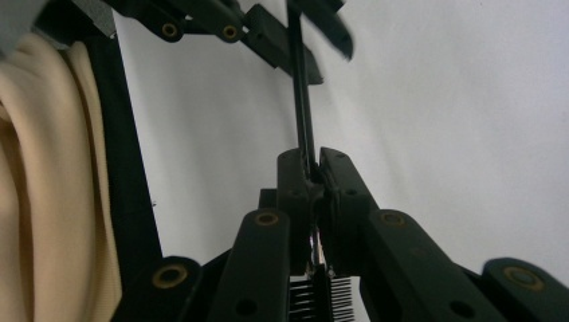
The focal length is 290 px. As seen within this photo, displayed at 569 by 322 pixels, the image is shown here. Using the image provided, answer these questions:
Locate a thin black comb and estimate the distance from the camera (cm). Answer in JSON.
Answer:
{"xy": [303, 114], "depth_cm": 11.2}

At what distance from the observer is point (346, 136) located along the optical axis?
0.167m

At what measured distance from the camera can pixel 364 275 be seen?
76mm

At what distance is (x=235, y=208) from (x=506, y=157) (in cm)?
15.2

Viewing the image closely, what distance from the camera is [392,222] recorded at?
7.2 centimetres

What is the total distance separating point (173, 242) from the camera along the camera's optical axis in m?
0.189

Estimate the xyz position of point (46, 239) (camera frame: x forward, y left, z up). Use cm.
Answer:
(20.5, 16.8, -5.5)

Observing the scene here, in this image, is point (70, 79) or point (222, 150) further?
point (70, 79)

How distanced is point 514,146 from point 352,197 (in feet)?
0.403

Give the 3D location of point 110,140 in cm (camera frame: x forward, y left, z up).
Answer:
(24.5, 14.6, 1.8)

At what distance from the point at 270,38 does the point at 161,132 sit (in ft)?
0.356

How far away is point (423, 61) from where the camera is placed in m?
0.159

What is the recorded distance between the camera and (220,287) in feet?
0.175

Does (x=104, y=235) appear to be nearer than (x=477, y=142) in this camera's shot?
No

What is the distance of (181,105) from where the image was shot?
190 mm

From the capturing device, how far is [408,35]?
6.33 inches

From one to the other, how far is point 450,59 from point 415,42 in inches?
0.82

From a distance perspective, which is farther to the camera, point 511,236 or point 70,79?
point 70,79
